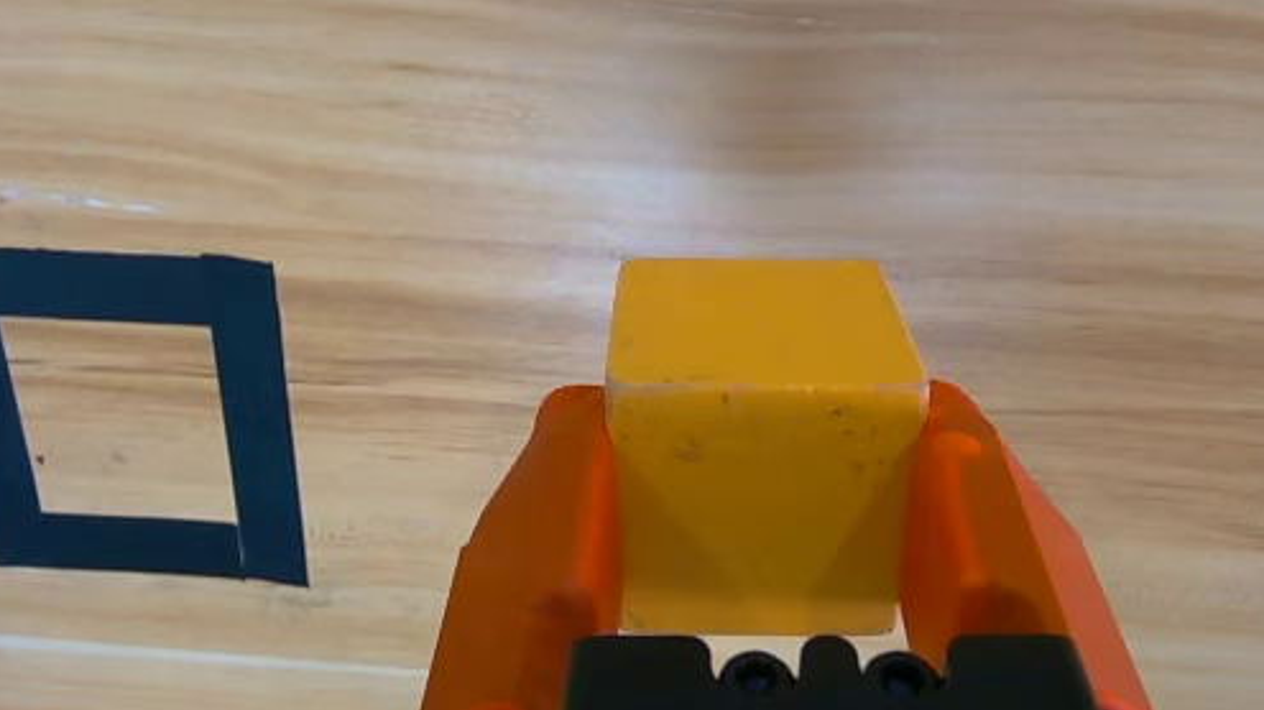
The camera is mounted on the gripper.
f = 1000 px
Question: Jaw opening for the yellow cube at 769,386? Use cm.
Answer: 3.8

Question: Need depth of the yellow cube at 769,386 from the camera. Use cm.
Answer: 12.3

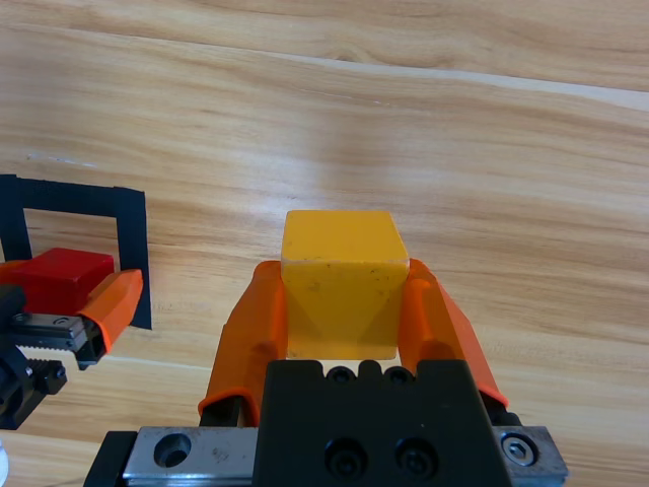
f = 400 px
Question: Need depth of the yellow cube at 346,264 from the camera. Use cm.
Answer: 12.3

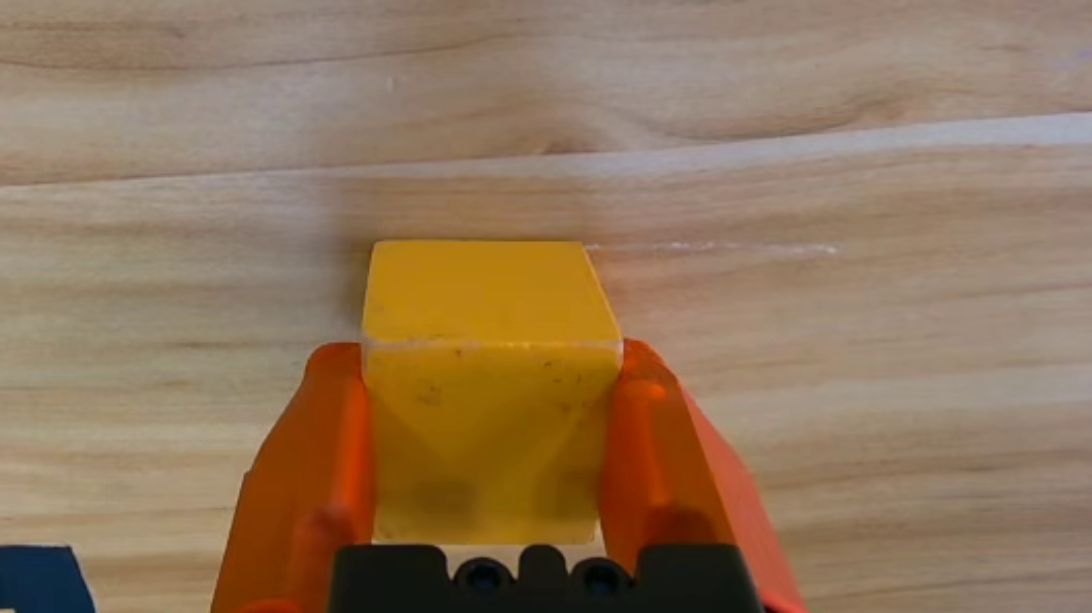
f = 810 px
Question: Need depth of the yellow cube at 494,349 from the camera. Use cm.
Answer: 12.1

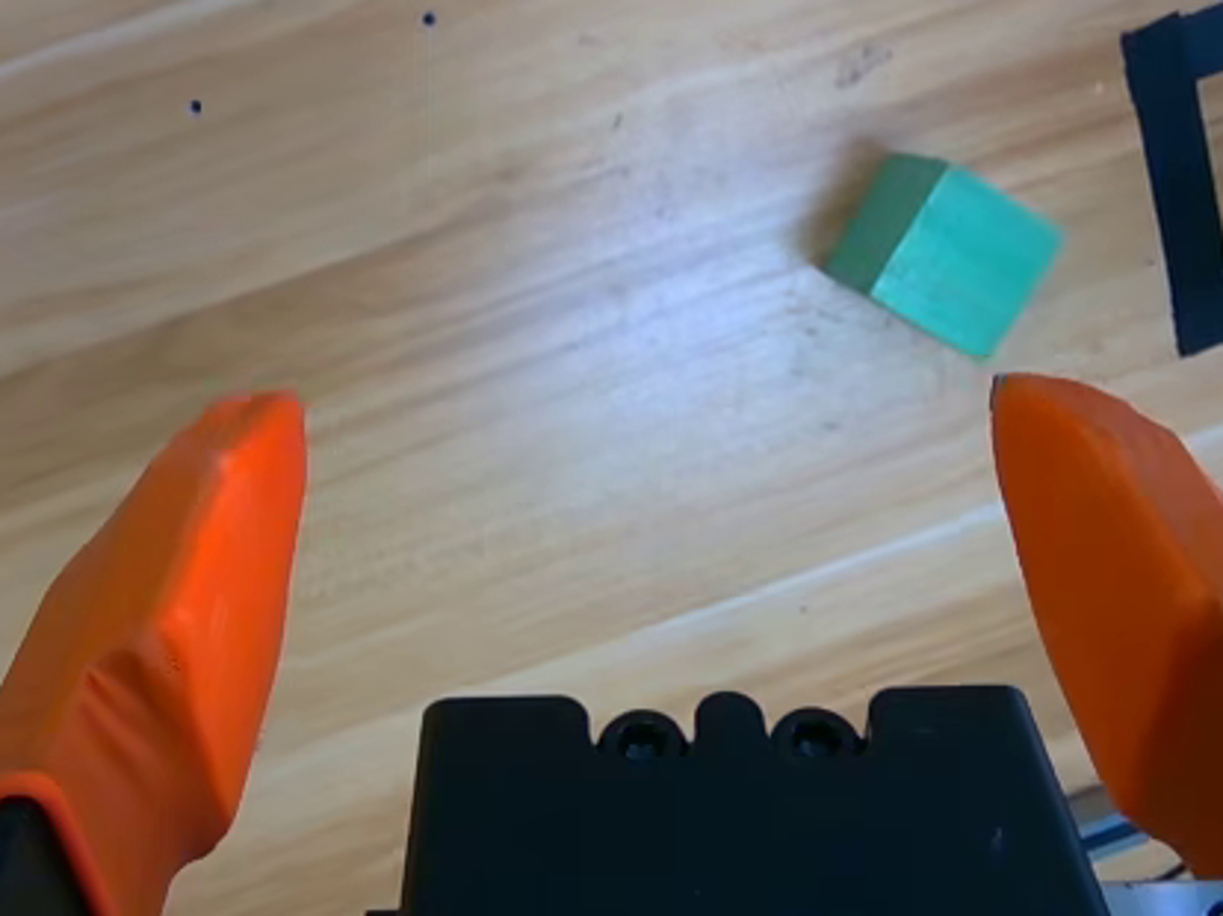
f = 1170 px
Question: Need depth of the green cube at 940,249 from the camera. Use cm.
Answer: 30.3

